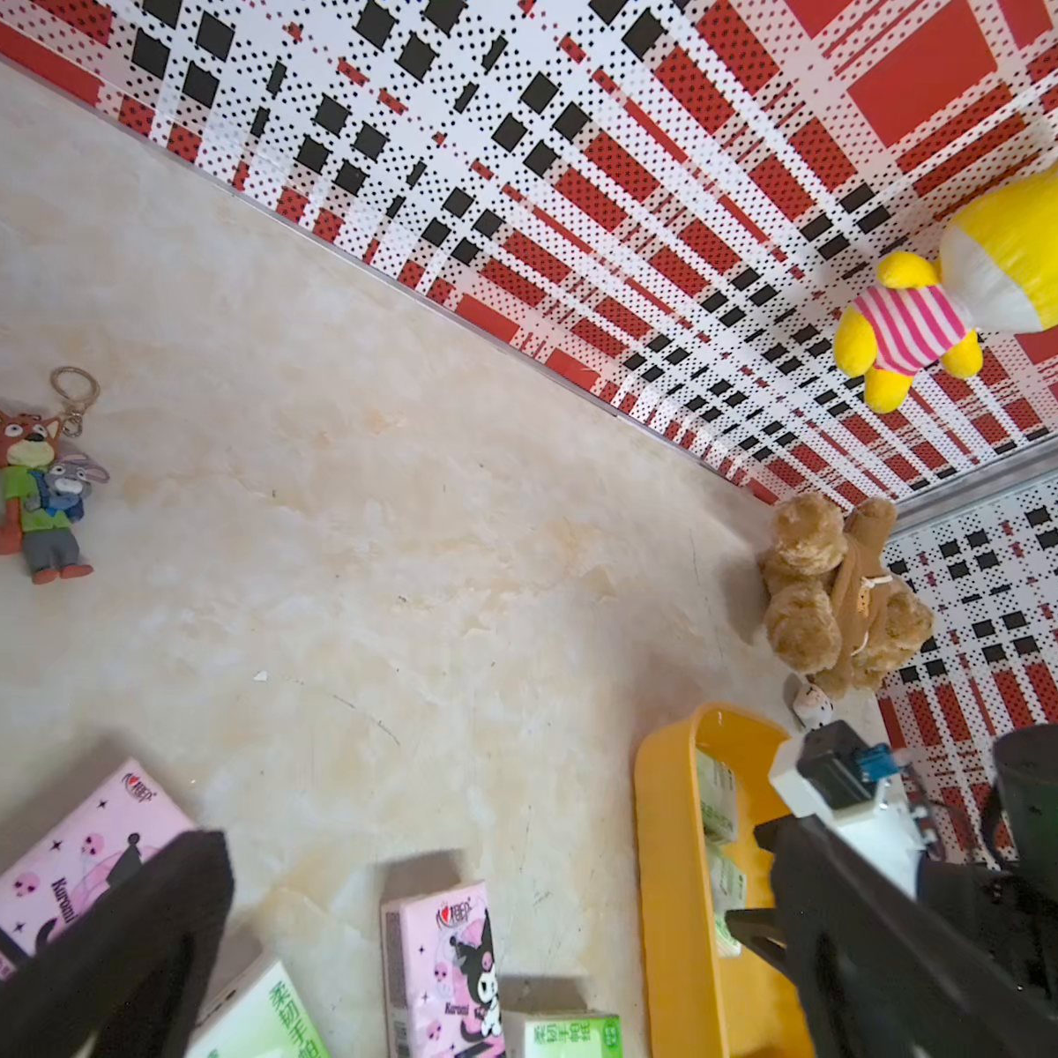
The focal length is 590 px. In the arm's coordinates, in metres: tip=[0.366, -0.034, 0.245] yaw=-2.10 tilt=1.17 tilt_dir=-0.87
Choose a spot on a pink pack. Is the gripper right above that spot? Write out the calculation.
Pink pack: at (47, 879)
Where the gripper would land: (160, 911)
Offset right in the picture ≈ -0.045 m
Offset up in the picture ≈ 0.008 m
Picture right, in the arm's axes = (cos(yaw), sin(yaw)) = (cos(-2.10), sin(-2.10)) = (-0.505, -0.863)
Picture up, in the arm's axes = (-sin(yaw), cos(yaw)) = (0.863, -0.505)
Move = offset right · picture right + offset up · picture up = -0.045 · (-0.505, -0.863) + 0.008 · (0.863, -0.505) = (0.030, 0.035) m
New position = tip + move = (0.366, -0.034) + (0.030, 0.035) = (0.396, 0.001) m
Length of the move = √(0.030² + 0.035²) = 0.046 m
Lined up (within 0.02 m)? 0.046 ≥ 0.02, so no
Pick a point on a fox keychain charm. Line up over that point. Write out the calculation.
Fox keychain charm: at (38, 494)
Where the gripper would land: (160, 911)
Offset right in the picture ≈ -0.097 m
Offset up in the picture ≈ 0.147 m
Picture right, in the arm's axes = (cos(yaw), sin(yaw)) = (cos(-2.10), sin(-2.10)) = (-0.505, -0.863)
Picture up, in the arm's axes = (-sin(yaw), cos(yaw)) = (0.863, -0.505)
Move = offset right · picture right + offset up · picture up = -0.097 · (-0.505, -0.863) + 0.147 · (0.863, -0.505) = (0.176, 0.009) m
New position = tip + move = (0.366, -0.034) + (0.176, 0.009) = (0.542, -0.025) m
Length of the move = √(0.176² + 0.009²) = 0.176 m
Lined up before the move (within 0.02 m)? 0.176 ≥ 0.02, so no
